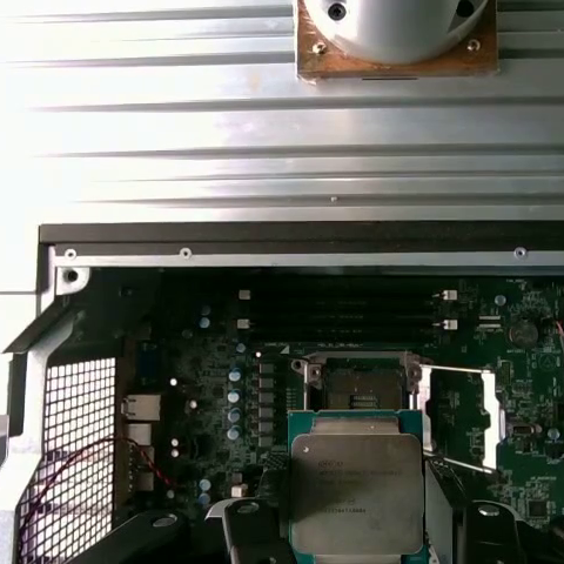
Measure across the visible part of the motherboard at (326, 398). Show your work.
Actual span ≈ 30.5 cm
Opposite edges: (125, 394), (563, 403)
Apparent span = √((563 − 125)² + (403 − 394)²) = 438 px
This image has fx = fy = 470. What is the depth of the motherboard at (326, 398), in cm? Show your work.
Distance = focal length × actual span ÷ apparent span = 470 × 30.5 ÷ 438 = 32.7 cm
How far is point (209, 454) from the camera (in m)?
0.335
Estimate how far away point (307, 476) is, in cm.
15.2
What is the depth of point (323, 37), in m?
0.369
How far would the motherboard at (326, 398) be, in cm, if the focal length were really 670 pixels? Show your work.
Distance = focal length × actual span ÷ apparent span = 670 × 30.5 ÷ 438 = 46.7 cm
